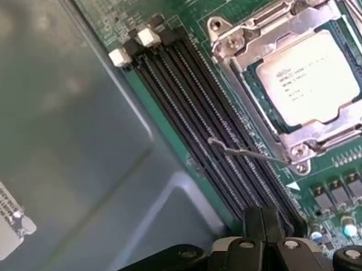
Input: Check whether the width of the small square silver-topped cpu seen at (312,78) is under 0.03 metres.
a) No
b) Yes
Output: a
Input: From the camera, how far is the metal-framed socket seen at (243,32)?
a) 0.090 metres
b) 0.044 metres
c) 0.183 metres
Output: c
